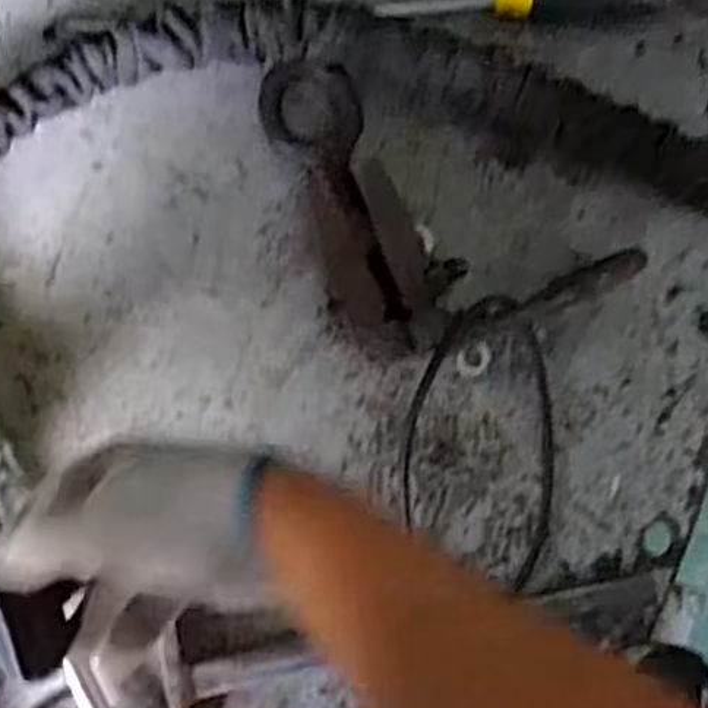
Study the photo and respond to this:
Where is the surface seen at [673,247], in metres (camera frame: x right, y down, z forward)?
(0.209, -0.069, 0.655)

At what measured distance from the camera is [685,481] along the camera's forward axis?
65.0cm

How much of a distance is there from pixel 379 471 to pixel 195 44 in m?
0.284

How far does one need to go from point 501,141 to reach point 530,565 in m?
0.272

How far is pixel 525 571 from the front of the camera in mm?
626

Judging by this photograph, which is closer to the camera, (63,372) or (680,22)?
(63,372)

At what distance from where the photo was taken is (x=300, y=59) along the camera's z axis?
61.3 cm

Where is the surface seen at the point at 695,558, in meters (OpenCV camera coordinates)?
(0.407, 0.244, 1.178)

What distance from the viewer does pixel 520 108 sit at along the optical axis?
0.629 metres

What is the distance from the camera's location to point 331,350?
622 mm

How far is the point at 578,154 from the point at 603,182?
0.025 meters

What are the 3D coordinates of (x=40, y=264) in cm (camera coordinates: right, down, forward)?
(-19.5, -5.6, 60.3)

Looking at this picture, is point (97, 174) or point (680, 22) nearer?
point (97, 174)

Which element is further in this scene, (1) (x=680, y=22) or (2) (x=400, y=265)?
(1) (x=680, y=22)

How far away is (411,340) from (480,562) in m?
0.154

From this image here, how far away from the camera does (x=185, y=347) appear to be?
24.08 inches

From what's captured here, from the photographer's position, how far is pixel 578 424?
643mm

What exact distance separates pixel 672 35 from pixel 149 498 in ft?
1.585

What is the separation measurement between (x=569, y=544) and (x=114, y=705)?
0.983 ft

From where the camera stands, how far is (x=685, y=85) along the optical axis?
2.204ft

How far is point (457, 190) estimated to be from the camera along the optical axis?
2.118 feet
